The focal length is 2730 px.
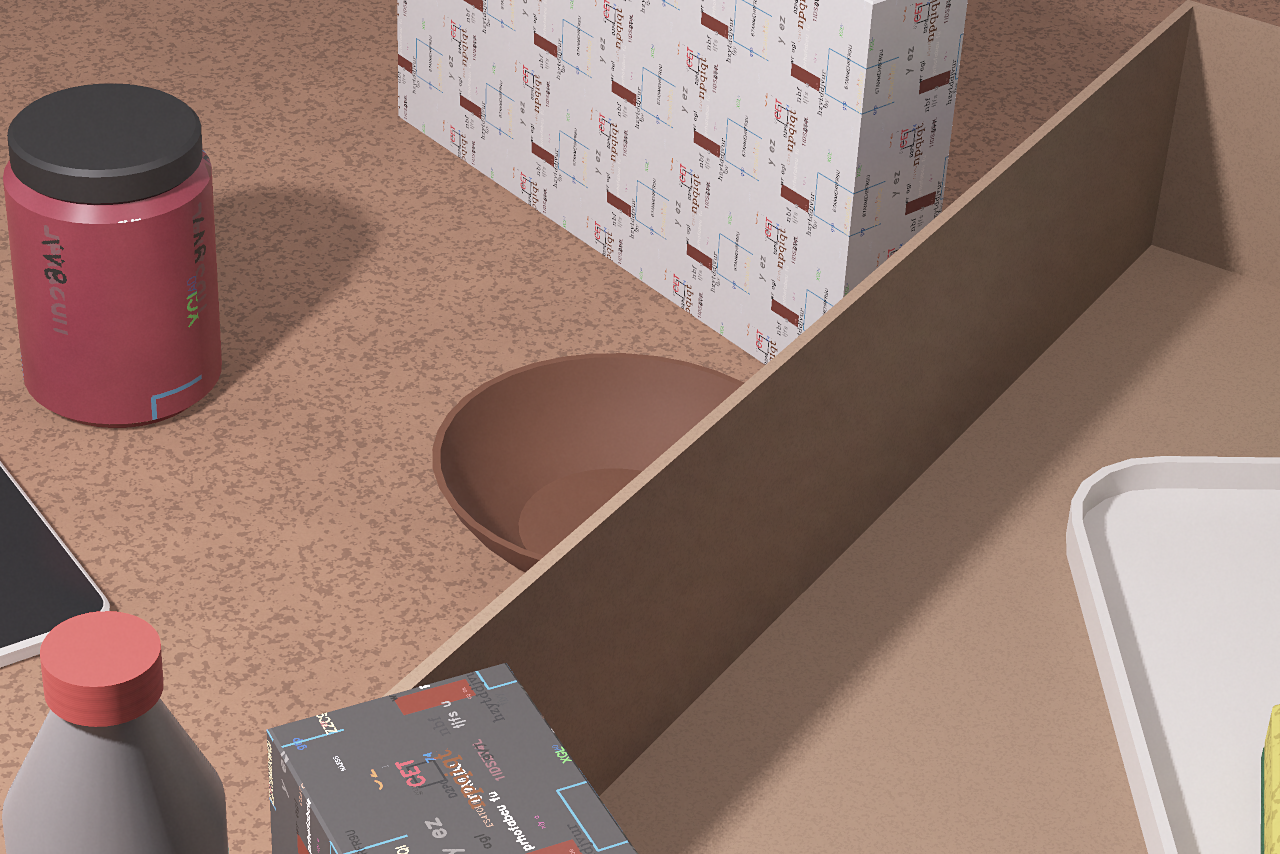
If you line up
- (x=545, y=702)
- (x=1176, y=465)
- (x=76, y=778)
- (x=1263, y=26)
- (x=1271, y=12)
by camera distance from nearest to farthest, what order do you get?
1. (x=76, y=778)
2. (x=545, y=702)
3. (x=1176, y=465)
4. (x=1263, y=26)
5. (x=1271, y=12)

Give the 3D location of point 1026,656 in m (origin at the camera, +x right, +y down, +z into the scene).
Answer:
(0.138, 0.082, 0.976)

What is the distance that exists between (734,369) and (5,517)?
0.993ft

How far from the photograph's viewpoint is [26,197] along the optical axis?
3.352ft

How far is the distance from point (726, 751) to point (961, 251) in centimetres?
21.7

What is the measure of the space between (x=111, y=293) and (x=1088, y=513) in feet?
1.25

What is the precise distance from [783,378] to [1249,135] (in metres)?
0.34

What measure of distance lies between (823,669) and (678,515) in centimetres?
11.4

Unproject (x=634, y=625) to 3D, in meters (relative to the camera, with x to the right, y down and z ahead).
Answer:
(-0.002, 0.064, 0.883)

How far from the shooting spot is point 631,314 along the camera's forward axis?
115.8cm

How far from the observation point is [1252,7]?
1.43 meters

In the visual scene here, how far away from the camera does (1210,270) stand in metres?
1.20

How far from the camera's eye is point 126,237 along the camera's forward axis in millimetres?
1019

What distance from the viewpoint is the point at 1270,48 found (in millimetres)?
1141

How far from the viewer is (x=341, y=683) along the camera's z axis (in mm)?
952

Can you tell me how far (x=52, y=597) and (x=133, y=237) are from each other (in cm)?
14.1

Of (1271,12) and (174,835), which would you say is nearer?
(174,835)

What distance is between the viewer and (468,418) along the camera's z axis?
3.389 feet

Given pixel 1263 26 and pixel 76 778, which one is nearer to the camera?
pixel 76 778

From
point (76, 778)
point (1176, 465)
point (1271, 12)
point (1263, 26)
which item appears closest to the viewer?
point (76, 778)

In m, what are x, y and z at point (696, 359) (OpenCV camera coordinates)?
(0.023, -0.028, 1.131)

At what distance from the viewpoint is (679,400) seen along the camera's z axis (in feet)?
3.48

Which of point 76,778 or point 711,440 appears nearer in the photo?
point 76,778
